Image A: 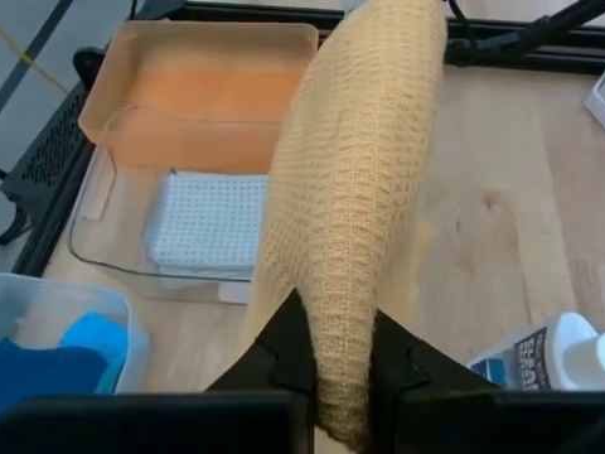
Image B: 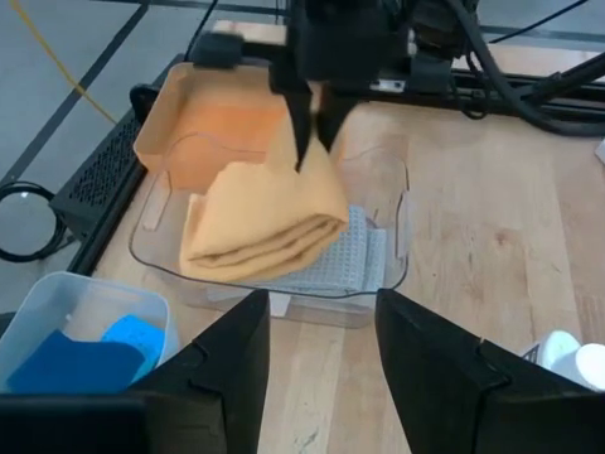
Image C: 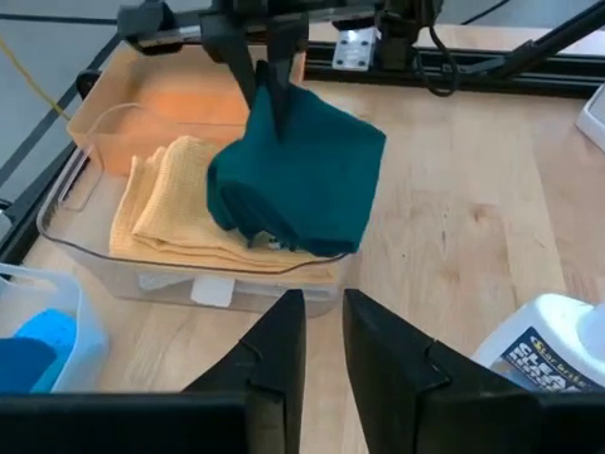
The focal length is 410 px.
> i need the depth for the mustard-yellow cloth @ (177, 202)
about 0.330 meters
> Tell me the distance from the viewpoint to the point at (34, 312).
about 0.345 meters
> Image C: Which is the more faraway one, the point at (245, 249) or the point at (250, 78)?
the point at (245, 249)
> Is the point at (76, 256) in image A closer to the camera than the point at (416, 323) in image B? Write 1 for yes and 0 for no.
0
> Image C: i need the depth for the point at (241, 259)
about 0.325 meters
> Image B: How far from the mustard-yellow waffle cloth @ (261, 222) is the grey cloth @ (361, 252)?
about 0.114 meters
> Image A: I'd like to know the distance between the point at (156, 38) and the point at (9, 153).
about 1.360 meters
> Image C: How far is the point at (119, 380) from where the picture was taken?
about 0.332 meters
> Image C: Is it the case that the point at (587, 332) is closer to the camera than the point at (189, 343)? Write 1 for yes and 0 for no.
1
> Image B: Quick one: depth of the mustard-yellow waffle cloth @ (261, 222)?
about 0.373 meters
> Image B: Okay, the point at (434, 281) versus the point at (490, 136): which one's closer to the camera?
the point at (434, 281)
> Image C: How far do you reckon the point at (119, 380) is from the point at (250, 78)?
about 0.264 meters
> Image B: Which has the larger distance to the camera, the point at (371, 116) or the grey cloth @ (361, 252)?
the point at (371, 116)
